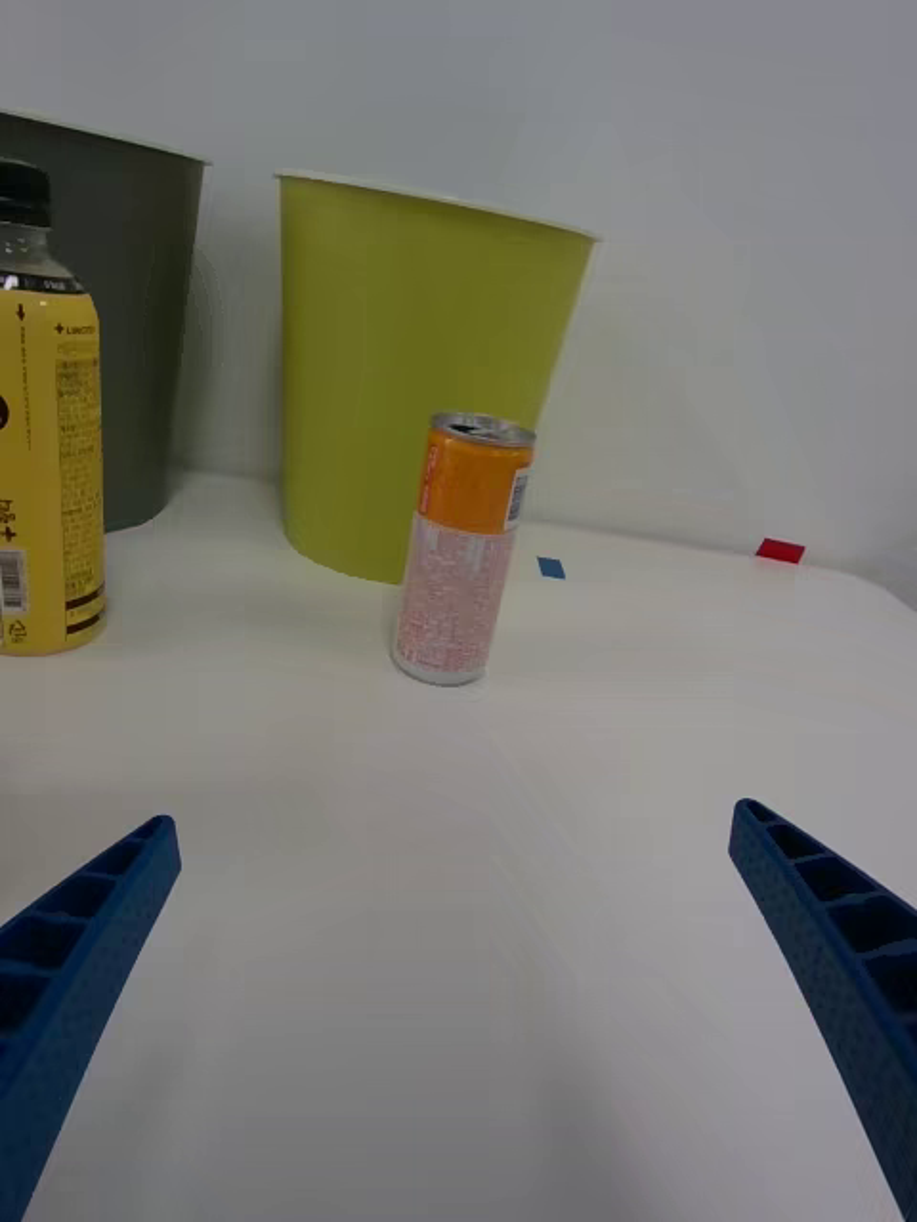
At its longest, the orange can measures roughly 139 mm.
In reality, the orange can is 51 mm wide.
The range from the camera to the orange can is 357 mm.
